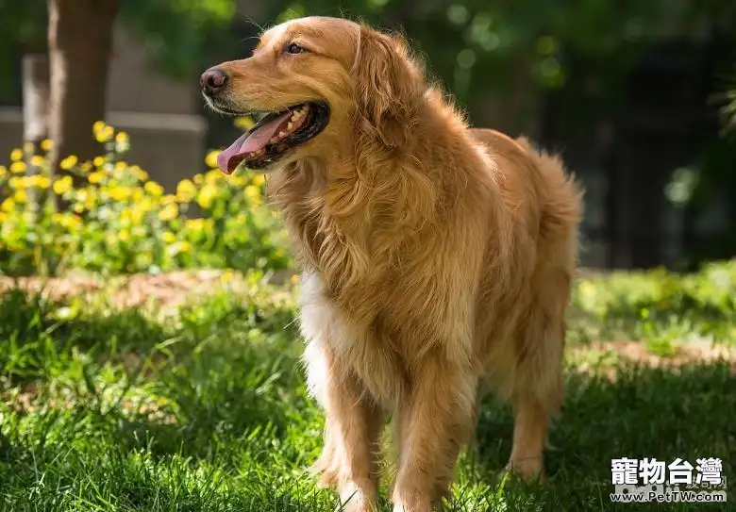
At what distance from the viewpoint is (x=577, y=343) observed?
1362 cm

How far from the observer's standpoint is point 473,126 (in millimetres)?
8898

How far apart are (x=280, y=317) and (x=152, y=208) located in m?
2.89

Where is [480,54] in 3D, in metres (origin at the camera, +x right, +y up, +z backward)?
(1.59, 2.84, -29.17)

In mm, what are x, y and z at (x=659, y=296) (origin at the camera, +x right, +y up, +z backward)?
(2584, -360, -18406)

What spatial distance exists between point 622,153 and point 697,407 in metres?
31.5

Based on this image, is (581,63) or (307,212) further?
(581,63)

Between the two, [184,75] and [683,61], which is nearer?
[184,75]

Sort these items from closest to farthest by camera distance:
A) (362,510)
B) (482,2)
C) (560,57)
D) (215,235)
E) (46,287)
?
(362,510), (46,287), (215,235), (482,2), (560,57)

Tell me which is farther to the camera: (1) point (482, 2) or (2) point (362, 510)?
(1) point (482, 2)

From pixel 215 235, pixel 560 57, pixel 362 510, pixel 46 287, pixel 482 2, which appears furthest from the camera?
pixel 560 57

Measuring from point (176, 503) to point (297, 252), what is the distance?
1214 millimetres

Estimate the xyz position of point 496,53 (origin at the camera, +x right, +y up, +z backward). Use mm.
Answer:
(1753, 2761, -28219)

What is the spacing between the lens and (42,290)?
11.5m

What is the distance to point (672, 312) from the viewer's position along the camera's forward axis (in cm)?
1677

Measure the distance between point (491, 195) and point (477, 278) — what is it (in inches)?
13.4

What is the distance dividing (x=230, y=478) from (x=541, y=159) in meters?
2.85

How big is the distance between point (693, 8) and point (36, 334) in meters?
19.9

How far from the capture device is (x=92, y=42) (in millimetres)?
15789

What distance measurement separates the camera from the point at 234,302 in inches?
487

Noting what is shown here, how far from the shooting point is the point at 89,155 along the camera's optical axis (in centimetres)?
1603

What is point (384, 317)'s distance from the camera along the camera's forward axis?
7.42m

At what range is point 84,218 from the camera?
15.4 metres
